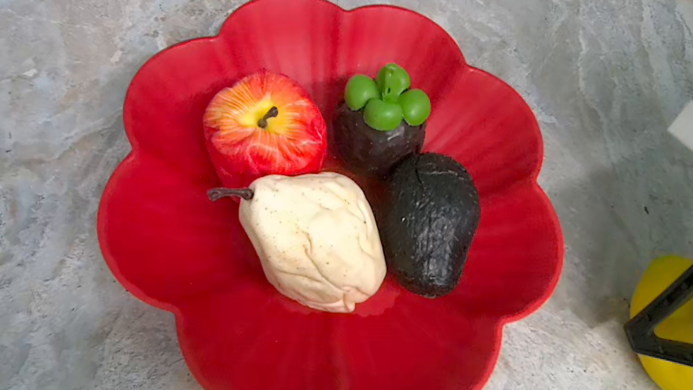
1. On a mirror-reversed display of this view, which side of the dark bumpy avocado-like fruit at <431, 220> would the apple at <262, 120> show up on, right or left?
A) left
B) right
B
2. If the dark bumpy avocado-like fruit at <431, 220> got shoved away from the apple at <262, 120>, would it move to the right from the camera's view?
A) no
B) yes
B
